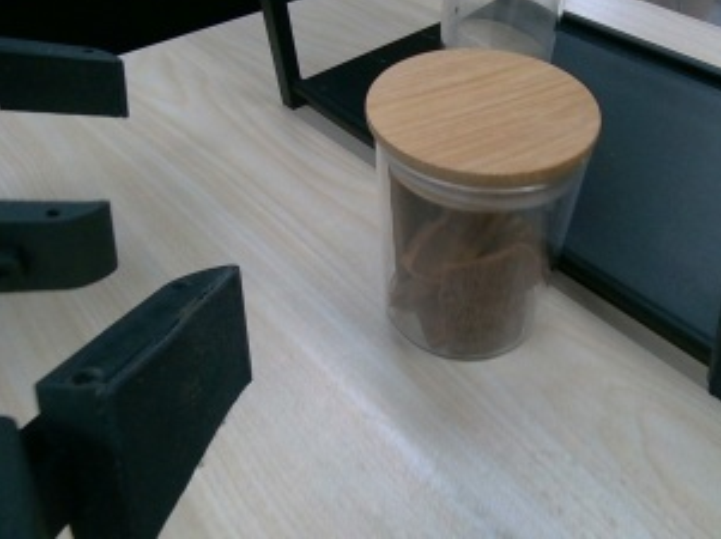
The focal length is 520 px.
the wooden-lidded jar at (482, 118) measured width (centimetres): 6.0
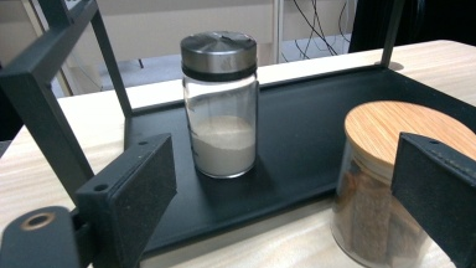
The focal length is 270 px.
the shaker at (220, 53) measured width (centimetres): 5.4
